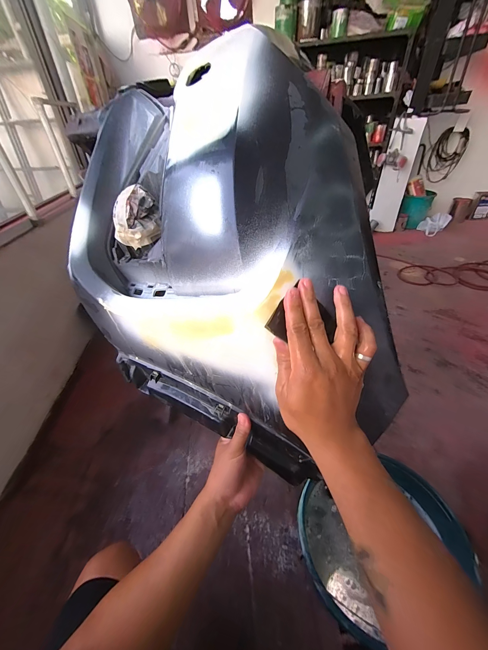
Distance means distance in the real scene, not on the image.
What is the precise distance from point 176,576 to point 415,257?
255.5cm

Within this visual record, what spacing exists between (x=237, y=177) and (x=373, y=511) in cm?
37.3

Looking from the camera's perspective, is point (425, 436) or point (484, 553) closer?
point (484, 553)

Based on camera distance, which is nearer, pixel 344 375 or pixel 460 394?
pixel 344 375

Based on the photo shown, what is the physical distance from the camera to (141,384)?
0.490 metres

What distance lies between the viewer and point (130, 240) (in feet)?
1.306

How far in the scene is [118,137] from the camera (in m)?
0.455

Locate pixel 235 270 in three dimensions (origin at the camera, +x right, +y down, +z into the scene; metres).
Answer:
(-0.010, -0.064, 0.302)

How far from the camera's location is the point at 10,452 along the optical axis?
1025 millimetres

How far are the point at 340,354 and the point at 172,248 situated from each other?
9.87 inches

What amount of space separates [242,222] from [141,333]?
0.749 feet

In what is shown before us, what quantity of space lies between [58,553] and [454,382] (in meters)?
1.626

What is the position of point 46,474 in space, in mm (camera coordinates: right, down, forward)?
(-811, 616, 1062)

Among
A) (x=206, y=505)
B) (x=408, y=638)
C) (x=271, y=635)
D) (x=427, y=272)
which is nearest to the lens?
(x=408, y=638)

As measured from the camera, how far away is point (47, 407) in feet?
4.070

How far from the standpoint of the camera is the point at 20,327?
3.634 feet

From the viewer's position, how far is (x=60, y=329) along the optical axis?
4.215 ft

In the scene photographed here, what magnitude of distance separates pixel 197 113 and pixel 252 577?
3.475 feet

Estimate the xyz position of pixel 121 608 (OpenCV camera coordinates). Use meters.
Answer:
(-0.147, 0.338, 0.309)

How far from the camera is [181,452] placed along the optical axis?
1010 mm

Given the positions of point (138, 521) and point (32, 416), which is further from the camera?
point (32, 416)

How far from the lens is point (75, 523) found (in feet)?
2.893

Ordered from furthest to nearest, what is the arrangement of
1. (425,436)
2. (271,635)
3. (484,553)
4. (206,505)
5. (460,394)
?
(460,394)
(425,436)
(484,553)
(271,635)
(206,505)
